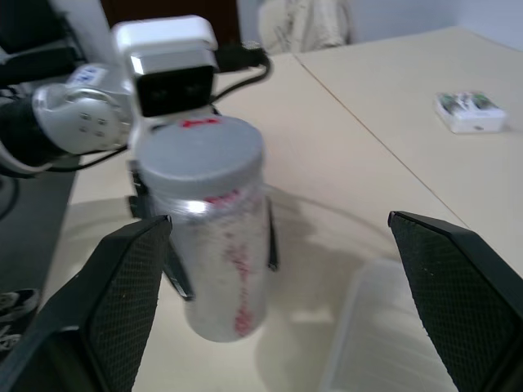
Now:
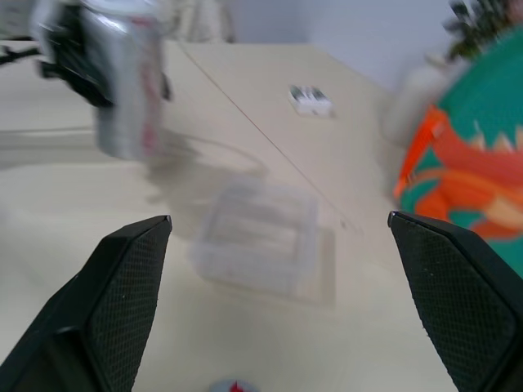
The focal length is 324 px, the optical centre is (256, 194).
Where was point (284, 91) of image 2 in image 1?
[430, 101]
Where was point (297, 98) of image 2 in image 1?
[450, 111]
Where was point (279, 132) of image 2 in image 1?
[429, 163]
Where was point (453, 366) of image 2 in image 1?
on the gripper
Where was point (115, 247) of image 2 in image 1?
on the gripper
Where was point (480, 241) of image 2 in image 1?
on the gripper
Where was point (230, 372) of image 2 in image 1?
out of view
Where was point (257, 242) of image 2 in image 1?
[417, 354]
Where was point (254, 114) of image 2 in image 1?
[392, 139]
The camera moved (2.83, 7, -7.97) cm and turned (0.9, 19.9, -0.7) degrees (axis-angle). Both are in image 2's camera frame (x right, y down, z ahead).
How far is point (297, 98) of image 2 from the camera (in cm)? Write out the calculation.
In image 1: (450, 111)
Lens distortion: small
Without the rotation = (450, 111) rotated by (-0.9, -19.9, 0.7) degrees = (319, 128)
Disparity in y = 128 - 98 = 30 px
Pixels from centre = 128 - 194 = -66 px
Depth = (focal length · move down - pixels from centre · move ahead) / disparity = (324 · 7 - (-66) · (-7.97)) / 30 = (2268 - 526.02) / 30 = 1741.98 / 30 = 58.1 cm
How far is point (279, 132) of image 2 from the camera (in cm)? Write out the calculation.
In image 1: (429, 163)
Lens distortion: small
Without the rotation = (429, 163) rotated by (-0.9, -19.9, 0.7) degrees = (303, 173)
Disparity in y = 173 - 132 = 41 px
Pixels from centre = 173 - 194 = -21 px
Depth = (focal length · move down - pixels from centre · move ahead) / disparity = (324 · 7 - (-21) · (-7.97)) / 41 = (2268 - 167.37) / 41 = 2100.63 / 41 = 51.2 cm
